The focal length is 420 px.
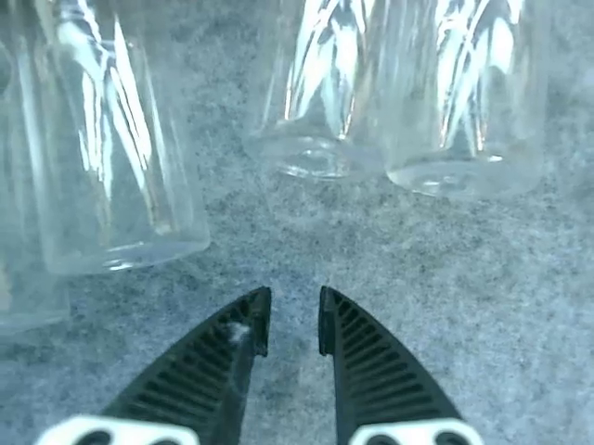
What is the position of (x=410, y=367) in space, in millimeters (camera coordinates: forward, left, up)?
(93, -23, -32)

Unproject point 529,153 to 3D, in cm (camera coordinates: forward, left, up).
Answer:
(14.4, -7.6, 2.4)

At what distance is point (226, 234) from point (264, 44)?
0.219 ft

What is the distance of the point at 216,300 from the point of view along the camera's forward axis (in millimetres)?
133

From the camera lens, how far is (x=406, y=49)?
0.482ft

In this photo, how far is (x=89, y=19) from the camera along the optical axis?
14.3cm

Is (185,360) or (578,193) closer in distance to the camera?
(185,360)

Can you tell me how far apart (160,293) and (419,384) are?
8.4cm

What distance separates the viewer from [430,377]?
0.294 ft

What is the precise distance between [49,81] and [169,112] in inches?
1.62

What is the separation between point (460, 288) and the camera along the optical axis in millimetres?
138

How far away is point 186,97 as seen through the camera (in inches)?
5.55

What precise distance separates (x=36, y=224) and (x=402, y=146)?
0.399ft

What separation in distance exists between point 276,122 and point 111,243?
6.6cm

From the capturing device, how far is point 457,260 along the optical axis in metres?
0.139

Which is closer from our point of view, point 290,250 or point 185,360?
point 185,360

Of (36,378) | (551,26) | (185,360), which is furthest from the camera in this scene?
(551,26)

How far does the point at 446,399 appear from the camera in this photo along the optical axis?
3.32 inches

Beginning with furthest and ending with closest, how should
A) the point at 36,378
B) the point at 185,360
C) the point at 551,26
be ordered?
the point at 551,26 → the point at 36,378 → the point at 185,360

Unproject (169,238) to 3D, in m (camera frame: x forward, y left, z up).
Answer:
(0.135, 0.045, -0.005)

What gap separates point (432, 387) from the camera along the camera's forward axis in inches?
3.44

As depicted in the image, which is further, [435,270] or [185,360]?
[435,270]

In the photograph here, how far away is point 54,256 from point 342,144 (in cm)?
9.9
